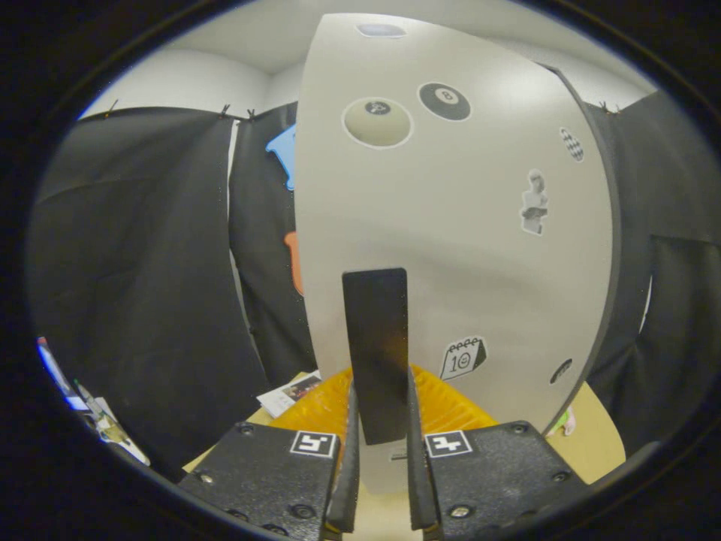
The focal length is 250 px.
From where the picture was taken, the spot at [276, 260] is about 94.9 centimetres away.
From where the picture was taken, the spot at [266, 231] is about 96.1 centimetres away.
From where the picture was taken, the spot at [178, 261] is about 79.3 centimetres away.
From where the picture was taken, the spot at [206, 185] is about 87.7 centimetres away.
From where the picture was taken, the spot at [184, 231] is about 81.2 centimetres away.
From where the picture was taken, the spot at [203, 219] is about 87.4 centimetres away.
